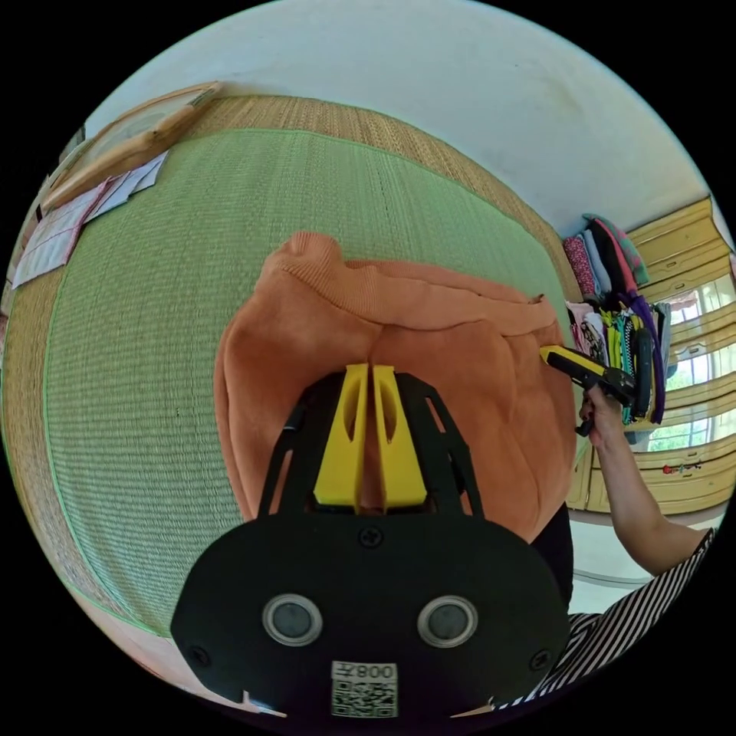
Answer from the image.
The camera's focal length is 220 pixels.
Input: How far away does the spot at (200, 458) sit from the point where this was shot, in millimeters? Digits only.
Output: 154
Input: How far away does the spot at (328, 193) sit from the point where this was shot, in millimeters? Digits only.
Output: 255
Input: How far away does the spot at (221, 212) sit from the point where this was shot, in millimeters? Digits only.
Output: 188
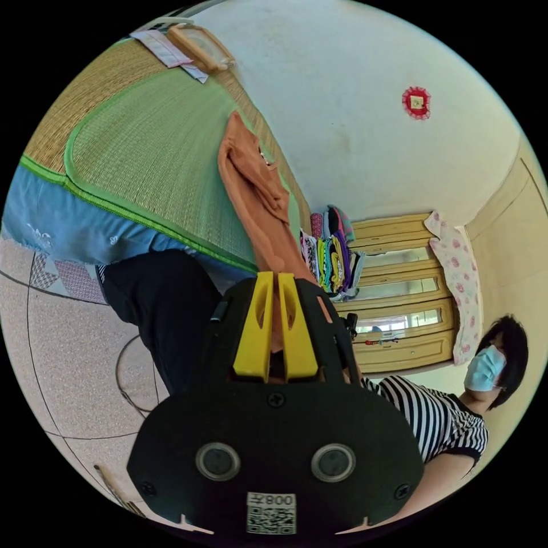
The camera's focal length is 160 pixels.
Input: How far away does the spot at (387, 181) sit from the point where this was shot, in millimeters? Digits only.
Output: 1361
Input: How far away does the spot at (139, 254) sit from the point where this was shot, in millimeters? Digits only.
Output: 297
Input: How far away does the spot at (344, 176) sit from the point where this was shot, in millimeters? Digits only.
Output: 1414
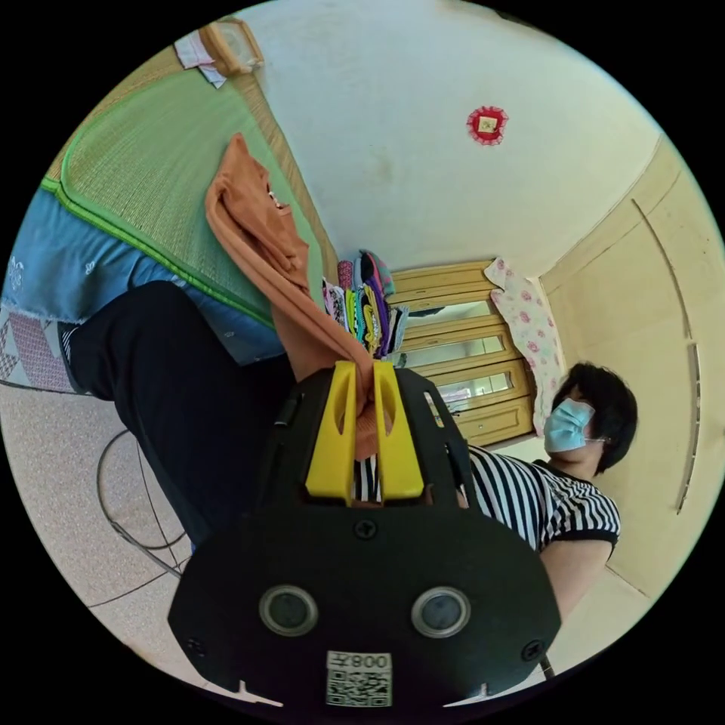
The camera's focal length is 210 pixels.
Input: How far away does the spot at (461, 377) sit from the point where this was shot, in millimeters? Digits only.
Output: 2181
Input: How far away does the spot at (429, 232) sit from the point where this was shot, in millimeters? Digits only.
Output: 1798
Input: How far away does the spot at (526, 294) sit from the point where this was shot, in millimeters? Digits only.
Output: 2084
